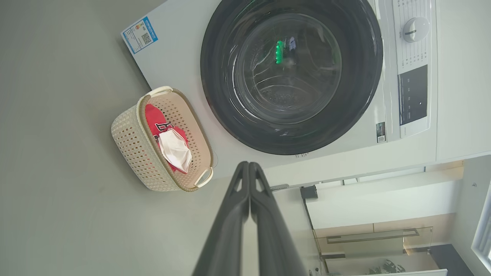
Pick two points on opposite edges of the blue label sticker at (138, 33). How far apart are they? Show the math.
True size: about 6.4 cm
Endpoints: (134, 25), (146, 46)
Size in the image = sqrt((146 - 134)^2 + (46 - 25)^2) = 24 px
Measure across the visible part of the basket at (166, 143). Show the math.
True size: about 23.7 cm
Endpoints: (130, 166), (200, 124)
Size in the image = sqrt((200 - 130)^2 + (166 - 124)^2) = 82 px
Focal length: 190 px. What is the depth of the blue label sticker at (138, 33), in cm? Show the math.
Depth = focal length * true size / size in the image = 190 * 6.4 / 24 = 50.7 cm
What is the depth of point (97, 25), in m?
0.501
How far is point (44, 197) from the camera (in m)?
0.319
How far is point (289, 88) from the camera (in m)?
0.549
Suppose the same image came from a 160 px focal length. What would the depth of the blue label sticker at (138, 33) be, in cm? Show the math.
Depth = focal length * true size / size in the image = 160 * 6.4 / 24 = 42.7 cm
